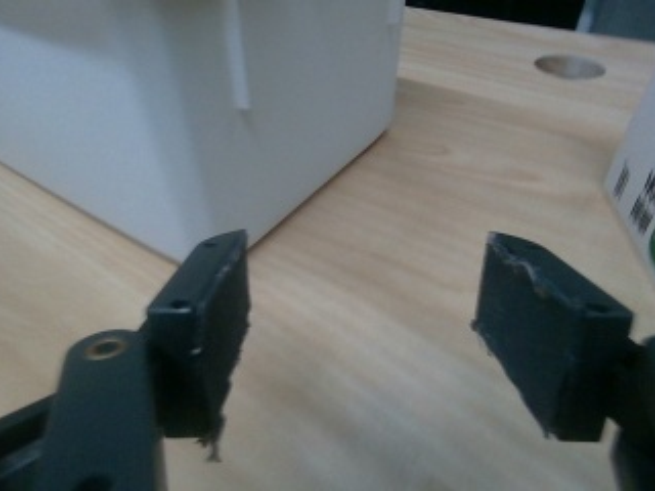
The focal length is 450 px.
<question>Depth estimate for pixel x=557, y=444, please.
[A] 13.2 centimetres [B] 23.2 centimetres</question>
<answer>A</answer>
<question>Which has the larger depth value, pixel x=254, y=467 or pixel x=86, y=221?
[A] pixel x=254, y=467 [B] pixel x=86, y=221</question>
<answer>B</answer>
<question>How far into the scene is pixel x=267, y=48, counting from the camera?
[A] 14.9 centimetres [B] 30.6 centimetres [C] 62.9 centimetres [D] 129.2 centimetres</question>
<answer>A</answer>
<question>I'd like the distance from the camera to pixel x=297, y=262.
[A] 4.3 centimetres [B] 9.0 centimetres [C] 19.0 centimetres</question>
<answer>C</answer>
